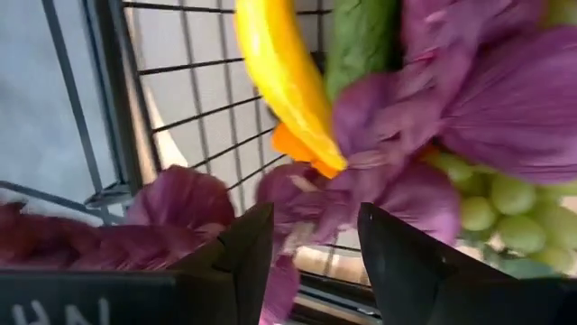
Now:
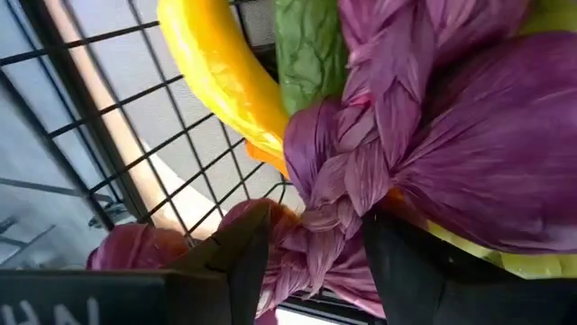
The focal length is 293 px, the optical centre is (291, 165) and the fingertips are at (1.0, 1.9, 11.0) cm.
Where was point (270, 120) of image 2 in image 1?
[315, 105]
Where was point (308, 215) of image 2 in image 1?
[358, 155]
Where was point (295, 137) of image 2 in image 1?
[349, 100]
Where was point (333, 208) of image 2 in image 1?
[386, 145]
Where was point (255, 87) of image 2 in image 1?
[309, 78]
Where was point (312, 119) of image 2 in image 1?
[367, 85]
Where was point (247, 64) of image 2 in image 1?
[305, 59]
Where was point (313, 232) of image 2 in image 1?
[361, 169]
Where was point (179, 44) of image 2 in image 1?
[251, 37]
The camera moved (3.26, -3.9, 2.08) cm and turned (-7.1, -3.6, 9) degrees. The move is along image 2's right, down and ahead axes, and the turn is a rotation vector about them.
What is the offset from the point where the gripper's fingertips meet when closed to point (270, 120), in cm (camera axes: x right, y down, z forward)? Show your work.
Match in image 1: (315, 105)
Lens distortion: small
Without the rotation = (315, 105) rotated by (7.1, 3.6, -9) degrees = (322, 61)
Parallax in y = 61 − 120 = -59 px
Pixels from centre = 61 − 165 = -104 px
Depth = (focal length × move down − pixels from centre × move ahead) ÷ parallax = (293 × (-3.9) − (-104) × 2.08) ÷ (-59) = (-1142.7 − (-216.32)) ÷ (-59) = -926.38 ÷ (-59) = 15.7 cm
Right of the camera = (x − centre x) × depth ÷ focal length = (270 − 291) × 15.7 ÷ 293 = -1.1 cm
Down from the camera = (y − centre y) × depth ÷ focal length = (120 − 165) × 15.7 ÷ 293 = -2.4 cm
Offset = (right, down, depth) − fingertips = (-1.1, -2.4, 15.7) − (1.0, 1.9, 11.0) = (-2.1, -4.3, 4.7) cm
Between the fingers? no
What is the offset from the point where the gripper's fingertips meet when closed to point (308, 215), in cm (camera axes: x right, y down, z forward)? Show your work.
Match in image 1: (358, 155)
Lens distortion: small
Without the rotation = (358, 155) rotated by (7.1, 3.6, -9) degrees = (373, 106)
Parallax in y = 106 − 215 = -109 px
Pixels from centre = 106 − 165 = -59 px
Depth = (focal length × move down − pixels from centre × move ahead) ÷ parallax = (293 × (-3.9) − (-59) × 2.08) ÷ (-109) = (-1142.7 − (-122.72)) ÷ (-109) = -1019.98 ÷ (-109) = 9.4 cm
Right of the camera = (x − centre x) × depth ÷ focal length = (308 − 291) × 9.4 ÷ 293 = 0.5 cm
Down from the camera = (y − centre y) × depth ÷ focal length = (215 − 165) × 9.4 ÷ 293 = 1.6 cm
Offset = (right, down, depth) − fingertips = (0.5, 1.6, 9.4) − (1.0, 1.9, 11.0) = (-0.5, -0.3, -1.6) cm
Between the fingers? yes
